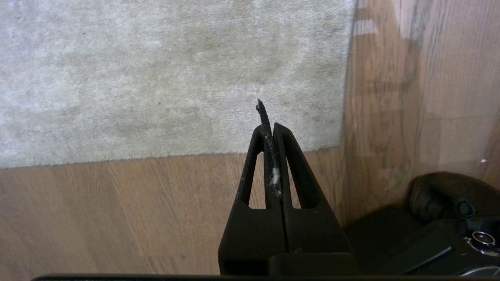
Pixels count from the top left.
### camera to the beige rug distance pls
About 45.1 centimetres.

